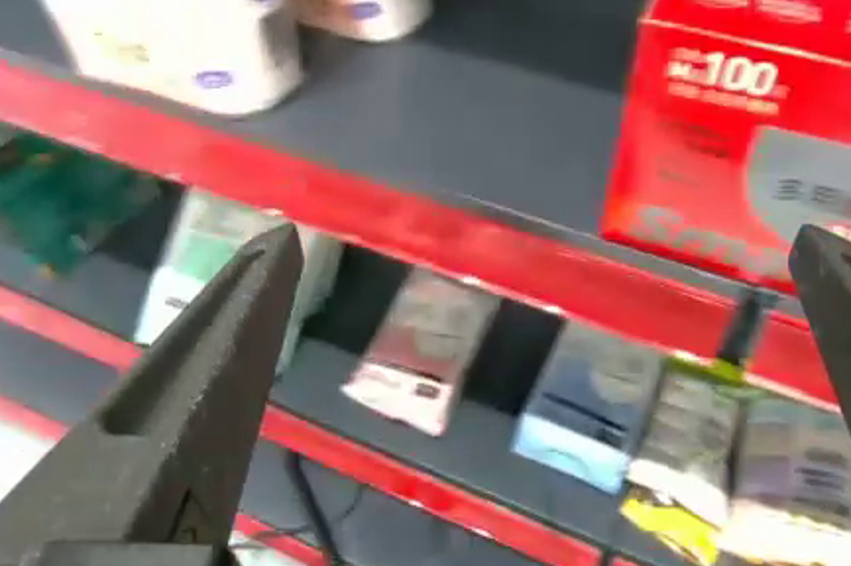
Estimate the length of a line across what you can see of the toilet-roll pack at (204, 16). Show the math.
Actual span ≈ 15.6 cm
Endpoints: (52, 16), (293, 16)
Span in the image = 293 - 52 = 241 px
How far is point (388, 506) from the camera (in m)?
1.035
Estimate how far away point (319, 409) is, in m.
0.733
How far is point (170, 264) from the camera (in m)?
0.779
